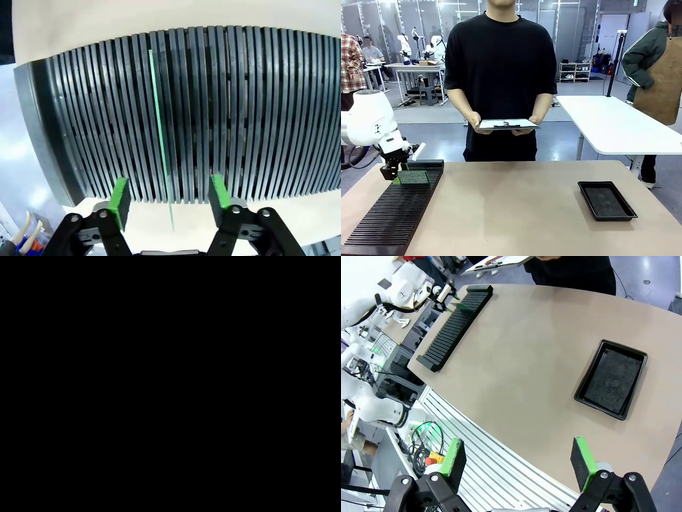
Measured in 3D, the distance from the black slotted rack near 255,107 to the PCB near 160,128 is 0.085 m.
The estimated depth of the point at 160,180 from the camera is 0.198 m.
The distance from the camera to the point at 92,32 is 0.168 m.
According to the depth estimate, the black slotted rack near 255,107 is 0.155 m from the camera.
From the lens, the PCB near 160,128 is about 0.163 m away.
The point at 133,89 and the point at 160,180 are 0.097 m apart.
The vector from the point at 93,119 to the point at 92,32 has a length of 0.089 m.
